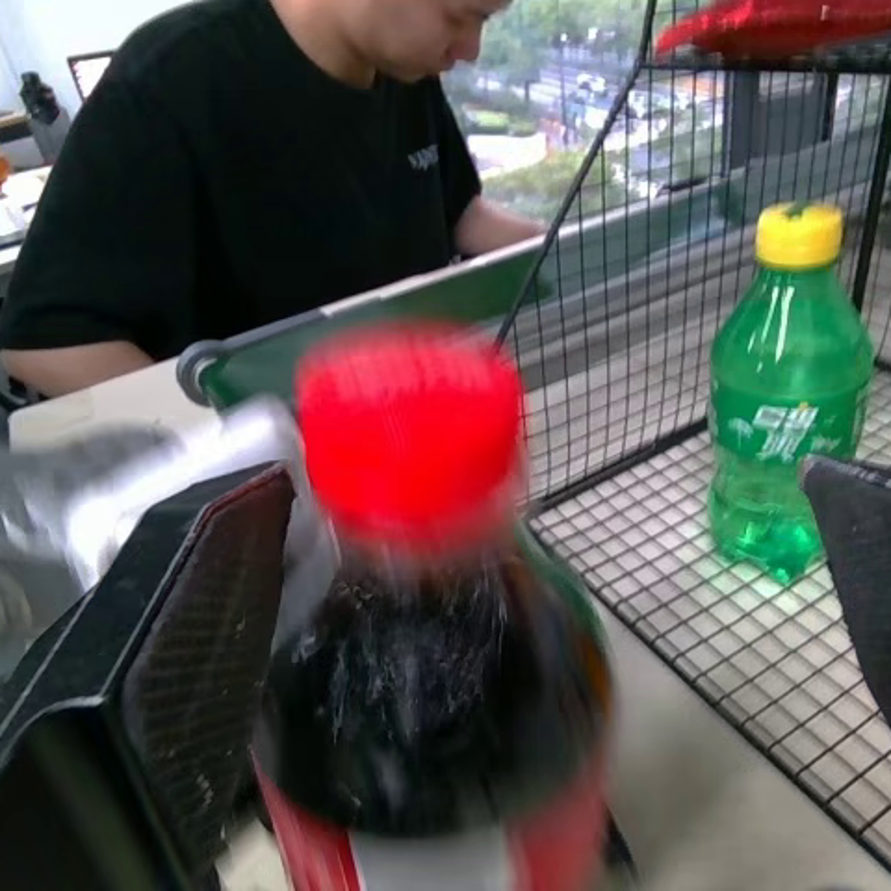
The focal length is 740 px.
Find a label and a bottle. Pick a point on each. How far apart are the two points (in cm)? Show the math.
Label: pixel (756, 427), depth ≈ 27.4 cm
Bottle: pixel (793, 353), depth ≈ 26.1 cm
Offset in the image plane ≈ 2.7 cm
Depth offset = 27.4 − 26.1 = 1.3 cm
Distance = √(offset in the image plane² + depth offset²) = √(2.7² + 1.3²) = 3.0 cm
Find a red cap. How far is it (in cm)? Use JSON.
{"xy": [407, 407], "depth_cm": 9.2}
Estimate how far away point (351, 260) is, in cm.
78.7
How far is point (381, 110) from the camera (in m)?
0.762
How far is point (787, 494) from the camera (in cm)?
28.8
